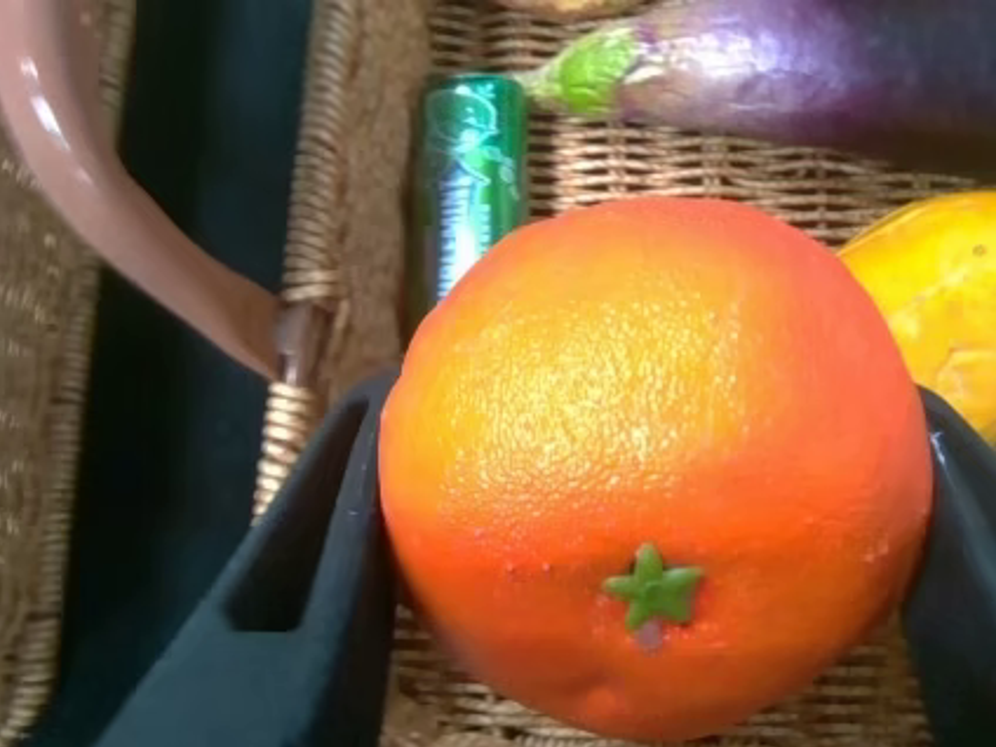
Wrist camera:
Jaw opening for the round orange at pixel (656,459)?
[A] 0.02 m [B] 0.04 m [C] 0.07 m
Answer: [C] 0.07 m
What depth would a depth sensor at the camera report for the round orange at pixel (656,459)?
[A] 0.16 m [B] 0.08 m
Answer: [B] 0.08 m
